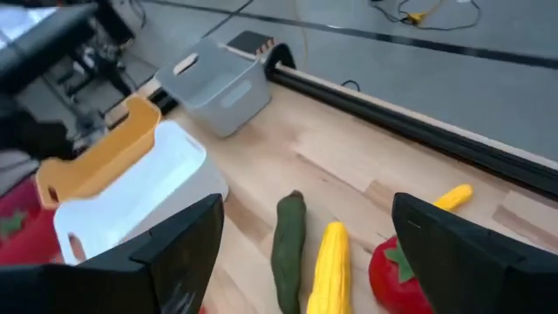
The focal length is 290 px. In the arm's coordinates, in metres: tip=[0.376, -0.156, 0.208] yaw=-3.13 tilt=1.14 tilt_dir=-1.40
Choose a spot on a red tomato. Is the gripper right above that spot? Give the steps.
Red tomato: pixel (402, 297)
Where the gripper would land: below the picture
Gap right in the picture ≈ 0.032 m
Gap up in the picture ≈ 0.009 m
Picture right, in the arm's axes = (cos(yaw), sin(yaw)) = (cos(-3.13), sin(-3.13)) = (-1.000, -0.012)
Picture up, in the arm's axes = (-sin(yaw), cos(yaw)) = (0.012, -1.000)
Move = gap right × picture right + gap up × picture up = 0.032 × (-1.000, -0.012) + 0.009 × (0.012, -1.000) = (-0.032, -0.009) m
Goal = tip + move = (0.376, -0.156) + (-0.032, -0.009) = (0.344, -0.165) m
Distance to move = √((-0.032)² + (-0.009)²) = 0.033 m
Lined up (within 0.02 m)? 0.033 ≥ 0.02, so no
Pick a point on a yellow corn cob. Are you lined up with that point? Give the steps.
Yellow corn cob: pixel (330, 296)
Where the gripper would land: below the picture
Gap right in the picture ≈ -0.026 m
Gap up in the picture ≈ 0.020 m
Picture right, in the arm's axes = (cos(yaw), sin(yaw)) = (cos(-3.13), sin(-3.13)) = (-1.000, -0.012)
Picture up, in the arm's axes = (-sin(yaw), cos(yaw)) = (0.012, -1.000)
Move = gap right × picture right + gap up × picture up = -0.026 × (-1.000, -0.012) + 0.020 × (0.012, -1.000) = (0.026, -0.020) m
Goal = tip + move = (0.376, -0.156) + (0.026, -0.020) = (0.402, -0.176) m
Distance to move = √(0.026² + (-0.020)²) = 0.033 m
Lined up (within 0.02 m)? 0.033 ≥ 0.02, so no
